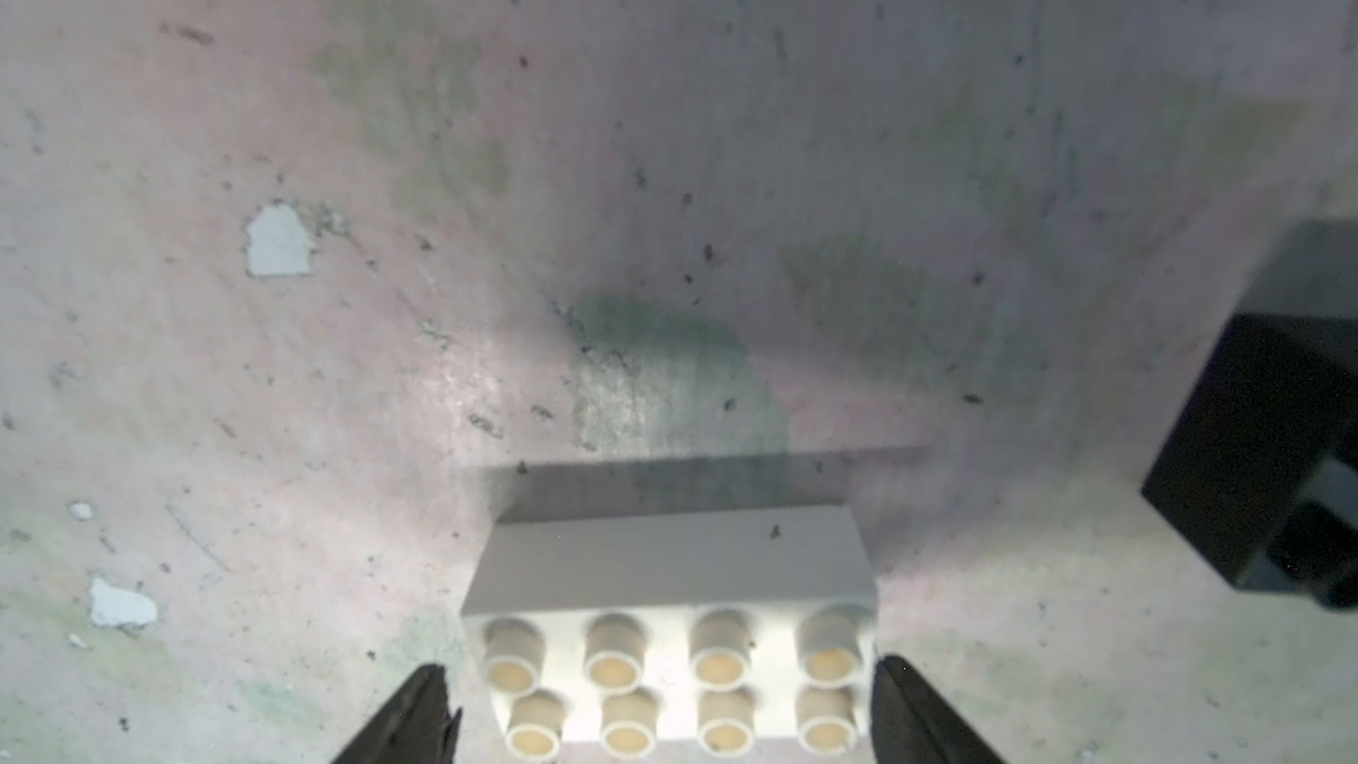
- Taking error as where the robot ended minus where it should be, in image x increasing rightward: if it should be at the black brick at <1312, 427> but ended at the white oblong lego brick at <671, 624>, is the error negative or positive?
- negative
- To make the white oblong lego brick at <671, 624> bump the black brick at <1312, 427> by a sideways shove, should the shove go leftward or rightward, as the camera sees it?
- rightward
